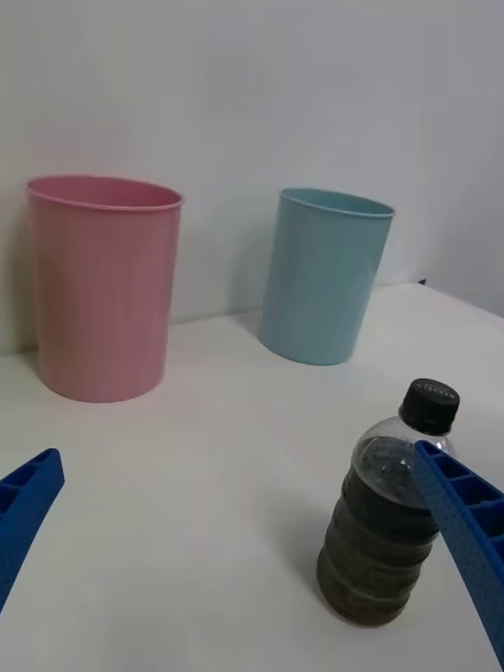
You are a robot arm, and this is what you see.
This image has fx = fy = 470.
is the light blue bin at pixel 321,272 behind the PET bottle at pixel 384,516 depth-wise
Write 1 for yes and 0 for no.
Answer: 1
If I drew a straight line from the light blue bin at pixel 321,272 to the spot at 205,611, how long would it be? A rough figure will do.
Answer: Somewhere around 420 mm.
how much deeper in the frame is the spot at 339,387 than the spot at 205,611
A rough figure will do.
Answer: Close to 302 mm.
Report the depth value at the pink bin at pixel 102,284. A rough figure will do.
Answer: 459 mm.
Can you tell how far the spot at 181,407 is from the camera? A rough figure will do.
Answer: It's 536 mm away.
